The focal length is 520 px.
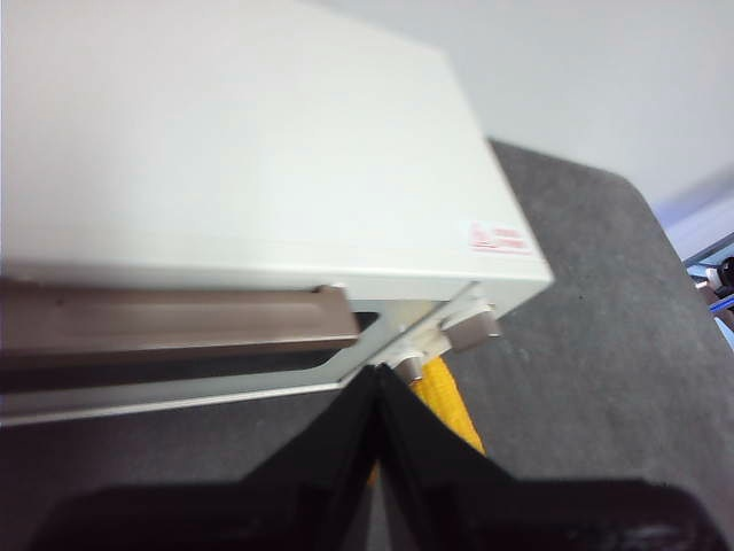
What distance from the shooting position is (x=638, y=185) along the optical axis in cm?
105.8

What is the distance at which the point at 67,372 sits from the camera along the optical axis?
19.9cm

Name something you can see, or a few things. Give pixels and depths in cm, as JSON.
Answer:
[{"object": "oven", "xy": [251, 172], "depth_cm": 22.8}]

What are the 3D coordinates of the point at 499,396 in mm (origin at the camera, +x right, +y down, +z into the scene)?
(127, 123, 533)

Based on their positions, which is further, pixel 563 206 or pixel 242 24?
pixel 563 206

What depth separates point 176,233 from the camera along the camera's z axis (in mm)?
192

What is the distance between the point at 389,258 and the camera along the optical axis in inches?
9.67

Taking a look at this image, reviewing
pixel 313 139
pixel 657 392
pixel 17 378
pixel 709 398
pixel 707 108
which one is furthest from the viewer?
pixel 707 108

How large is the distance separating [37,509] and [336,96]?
28.5 cm

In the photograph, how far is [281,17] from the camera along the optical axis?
12.07 inches

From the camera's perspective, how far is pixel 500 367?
556 mm

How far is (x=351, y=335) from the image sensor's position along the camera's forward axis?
0.226 metres

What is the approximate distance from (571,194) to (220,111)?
2.416 feet

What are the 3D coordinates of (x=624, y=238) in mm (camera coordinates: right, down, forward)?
(417, -64, 878)

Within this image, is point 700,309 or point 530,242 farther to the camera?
point 700,309

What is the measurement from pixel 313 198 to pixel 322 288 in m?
0.043

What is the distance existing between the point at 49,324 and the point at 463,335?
0.227 m

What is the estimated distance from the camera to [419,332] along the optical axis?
0.329 m
